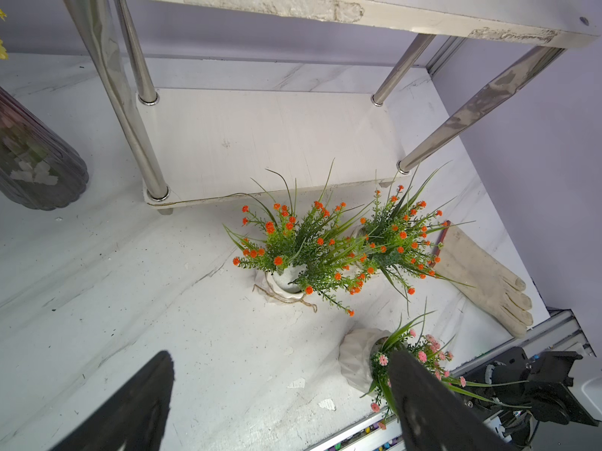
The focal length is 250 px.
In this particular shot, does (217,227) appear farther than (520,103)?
No

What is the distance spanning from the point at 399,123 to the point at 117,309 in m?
0.715

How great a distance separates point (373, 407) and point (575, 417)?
311 millimetres

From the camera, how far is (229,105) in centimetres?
44.5

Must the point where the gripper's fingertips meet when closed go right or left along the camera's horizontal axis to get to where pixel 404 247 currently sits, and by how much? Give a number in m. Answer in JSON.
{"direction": "right", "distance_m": 0.143}

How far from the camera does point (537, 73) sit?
32.9cm

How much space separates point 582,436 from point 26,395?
0.951 metres

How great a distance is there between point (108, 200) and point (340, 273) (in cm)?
37.9

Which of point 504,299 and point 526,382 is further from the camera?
point 504,299

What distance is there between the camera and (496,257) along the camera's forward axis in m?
0.637

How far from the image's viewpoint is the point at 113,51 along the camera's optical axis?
163 mm

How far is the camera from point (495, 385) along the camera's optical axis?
0.477 meters

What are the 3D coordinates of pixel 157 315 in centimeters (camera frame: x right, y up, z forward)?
(-21.4, -12.6, 36.6)

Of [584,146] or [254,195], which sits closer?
[254,195]

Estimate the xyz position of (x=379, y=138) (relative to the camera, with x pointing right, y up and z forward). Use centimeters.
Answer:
(16.2, 17.3, 54.1)

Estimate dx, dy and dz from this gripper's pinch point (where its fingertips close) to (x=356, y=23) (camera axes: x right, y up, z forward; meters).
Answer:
(0.045, 0.184, 0.085)

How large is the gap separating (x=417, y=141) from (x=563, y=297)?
498 mm

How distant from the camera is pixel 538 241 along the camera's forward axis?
670mm

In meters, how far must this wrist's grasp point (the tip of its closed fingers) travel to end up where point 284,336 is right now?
0.344

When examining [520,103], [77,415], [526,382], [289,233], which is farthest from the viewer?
[520,103]

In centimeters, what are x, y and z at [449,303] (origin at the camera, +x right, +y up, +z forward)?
(30.7, -15.1, 54.7)

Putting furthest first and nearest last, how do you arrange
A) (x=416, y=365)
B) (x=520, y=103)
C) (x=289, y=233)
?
(x=520, y=103) → (x=289, y=233) → (x=416, y=365)

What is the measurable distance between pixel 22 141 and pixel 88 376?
11.20 inches

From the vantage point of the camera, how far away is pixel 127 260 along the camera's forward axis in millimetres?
375

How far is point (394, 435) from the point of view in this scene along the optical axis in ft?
1.398

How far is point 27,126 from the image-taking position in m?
0.271

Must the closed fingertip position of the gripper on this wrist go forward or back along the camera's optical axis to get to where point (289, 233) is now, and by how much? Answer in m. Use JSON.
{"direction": "forward", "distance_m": 0.185}
